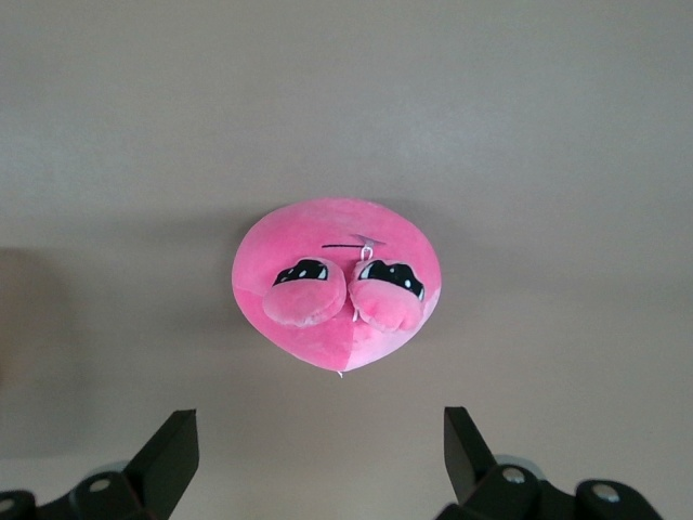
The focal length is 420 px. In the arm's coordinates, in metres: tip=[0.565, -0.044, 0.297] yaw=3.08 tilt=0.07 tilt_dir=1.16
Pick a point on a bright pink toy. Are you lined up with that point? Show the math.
Bright pink toy: at (336, 276)
Spot straight below the gripper: (335, 318)
Error right in the image ≈ 0.000 m
Error up in the image ≈ 0.026 m
Image right, in the arm's axes = (cos(yaw), sin(yaw)) = (cos(3.08), sin(3.08)) = (-0.998, 0.062)
Image up, in the arm's axes = (-sin(yaw), cos(yaw)) = (-0.062, -0.998)
Move = error right × image right + error up × image up = 0.000 × (-0.998, 0.062) + 0.026 × (-0.062, -0.998) = (-0.002, -0.026) m
New position = tip + move = (0.565, -0.044) + (-0.002, -0.026) = (0.563, -0.070) m
Length of the move = √((-0.002)² + (-0.026)²) = 0.026 m
Lined up (within 0.02 m)? 0.026 ≥ 0.02, so no
